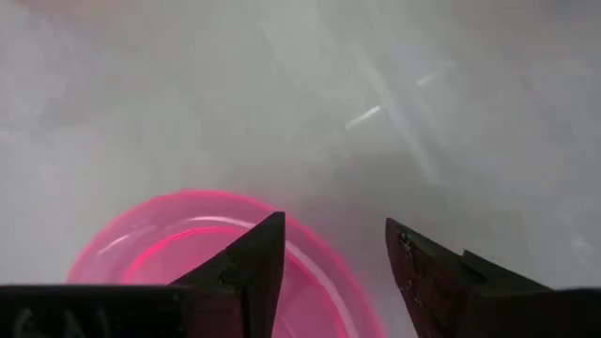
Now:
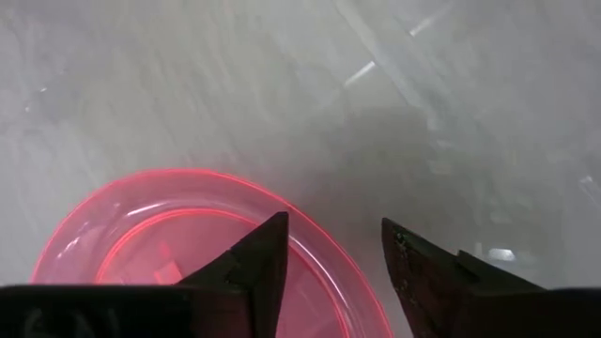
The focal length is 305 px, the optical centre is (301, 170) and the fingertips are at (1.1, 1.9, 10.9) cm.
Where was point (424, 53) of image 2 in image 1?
[425, 103]
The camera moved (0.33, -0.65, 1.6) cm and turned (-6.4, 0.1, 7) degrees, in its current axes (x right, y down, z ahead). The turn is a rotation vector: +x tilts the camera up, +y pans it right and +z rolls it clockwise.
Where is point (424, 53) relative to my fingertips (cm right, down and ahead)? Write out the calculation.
In image 1: (425, 103)
Lens distortion: small
Without the rotation = (425, 103) rotated by (6.4, -0.1, -7) degrees = (417, 51)
Shift in x = 417 − 424 = -7 px, too small to triangulate
Depth ≈ 10.0 cm
Right of the camera = (x − centre x) × depth ÷ focal length = (424 − 301) × 10.0 ÷ 305 = 4.0 cm
Down from the camera = (y − centre y) × depth ÷ focal length = (53 − 170) × 10.0 ÷ 305 = -3.8 cm
Offset = (right, down, depth) − fingertips = (4.0, -3.8, 10.0) − (1.1, 1.9, 10.9) = (2.9, -5.7, -0.9) cm
Between the fingers? no
